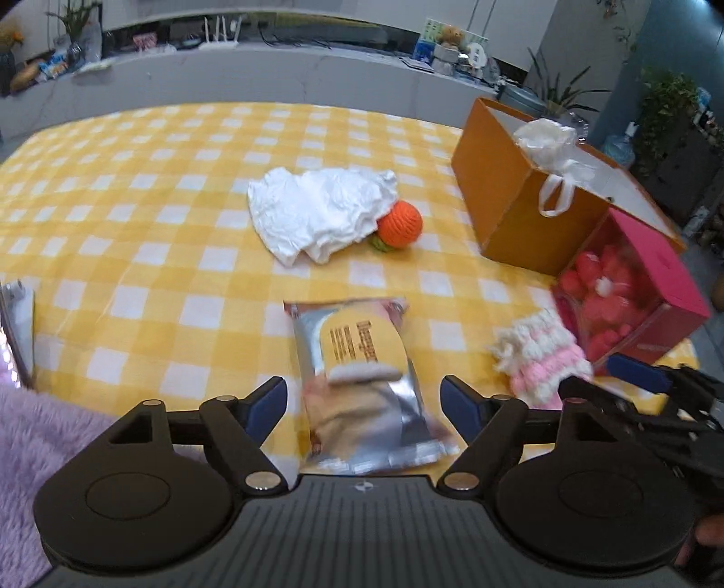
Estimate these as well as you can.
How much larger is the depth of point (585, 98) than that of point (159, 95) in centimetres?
43.7 cm
